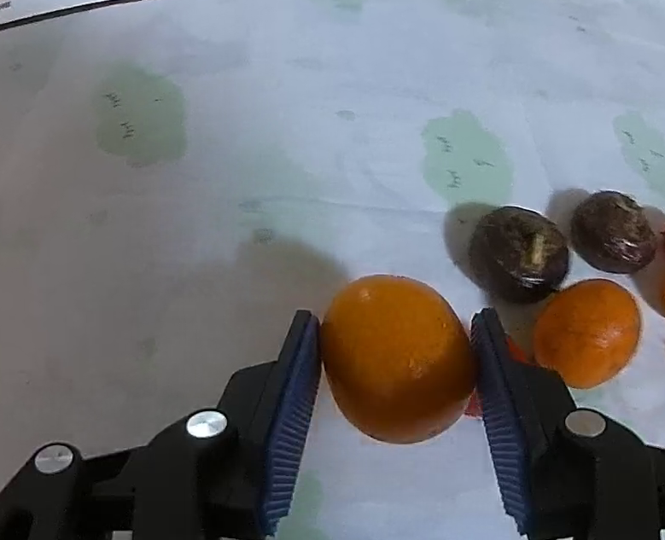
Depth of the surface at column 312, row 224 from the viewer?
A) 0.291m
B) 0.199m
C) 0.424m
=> B
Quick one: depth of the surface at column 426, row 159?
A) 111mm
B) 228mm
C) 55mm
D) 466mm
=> B
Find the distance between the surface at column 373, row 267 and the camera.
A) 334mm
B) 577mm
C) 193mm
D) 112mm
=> C
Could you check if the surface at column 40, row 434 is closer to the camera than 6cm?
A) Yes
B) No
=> B
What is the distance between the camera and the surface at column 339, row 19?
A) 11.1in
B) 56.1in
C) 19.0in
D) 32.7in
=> A
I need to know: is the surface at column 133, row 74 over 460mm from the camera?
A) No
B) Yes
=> A
